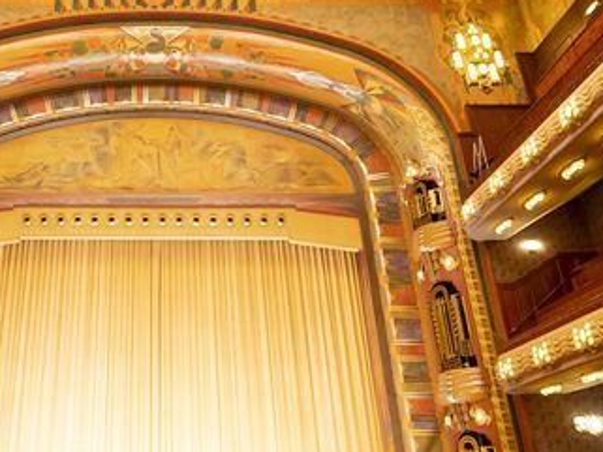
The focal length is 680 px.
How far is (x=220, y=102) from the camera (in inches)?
575

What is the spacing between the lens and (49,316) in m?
13.5

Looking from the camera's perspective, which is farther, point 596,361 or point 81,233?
point 81,233

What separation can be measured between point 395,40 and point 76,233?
290 inches

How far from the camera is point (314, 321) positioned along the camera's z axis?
1438 cm

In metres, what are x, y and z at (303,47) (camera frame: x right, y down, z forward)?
(-0.02, -3.49, 13.27)

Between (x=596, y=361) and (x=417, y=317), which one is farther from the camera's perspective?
(x=417, y=317)

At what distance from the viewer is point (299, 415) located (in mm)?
13700

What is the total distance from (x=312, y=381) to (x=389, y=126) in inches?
208

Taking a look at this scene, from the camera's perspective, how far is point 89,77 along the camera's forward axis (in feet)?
45.1

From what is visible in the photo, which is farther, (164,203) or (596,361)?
(164,203)

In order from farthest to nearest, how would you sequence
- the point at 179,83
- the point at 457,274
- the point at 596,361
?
the point at 179,83 → the point at 457,274 → the point at 596,361

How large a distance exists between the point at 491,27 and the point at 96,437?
10990 mm

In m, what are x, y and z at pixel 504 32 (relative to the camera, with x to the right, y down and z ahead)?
(3.74, -3.74, 13.85)

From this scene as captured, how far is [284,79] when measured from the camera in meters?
14.2

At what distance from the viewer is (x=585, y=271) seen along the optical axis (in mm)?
11932

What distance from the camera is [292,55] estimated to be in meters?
13.6

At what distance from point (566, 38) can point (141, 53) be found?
776 centimetres

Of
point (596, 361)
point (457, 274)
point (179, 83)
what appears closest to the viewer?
point (596, 361)

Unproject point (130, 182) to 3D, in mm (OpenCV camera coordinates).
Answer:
(-3692, -930, 14134)

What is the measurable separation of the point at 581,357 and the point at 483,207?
9.15 feet

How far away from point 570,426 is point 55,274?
978 centimetres

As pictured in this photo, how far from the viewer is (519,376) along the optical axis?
11.0m
